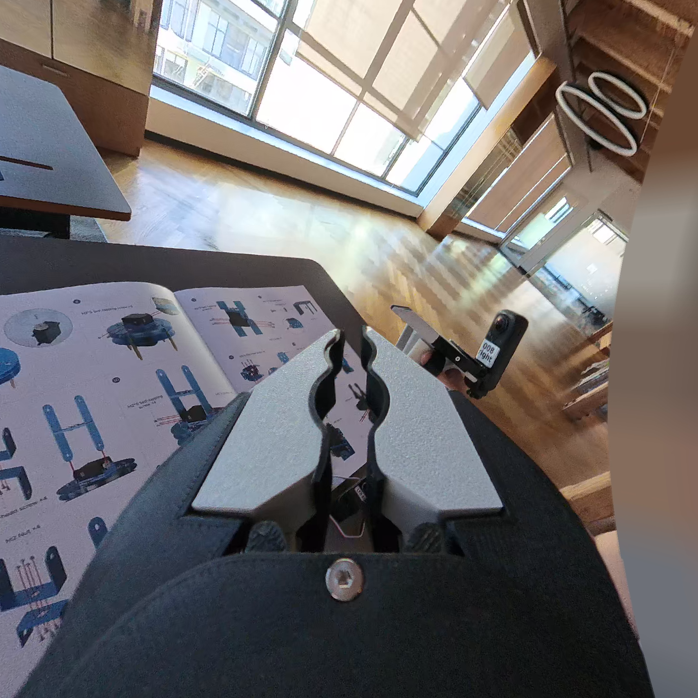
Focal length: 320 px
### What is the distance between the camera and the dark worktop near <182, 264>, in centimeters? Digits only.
41.3

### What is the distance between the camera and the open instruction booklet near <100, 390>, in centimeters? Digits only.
25.7

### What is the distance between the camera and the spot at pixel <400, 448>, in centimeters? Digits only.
7.6

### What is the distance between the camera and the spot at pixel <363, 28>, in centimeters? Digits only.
326.8

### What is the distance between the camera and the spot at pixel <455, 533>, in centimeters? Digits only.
5.9

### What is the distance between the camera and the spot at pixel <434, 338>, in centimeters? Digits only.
38.1

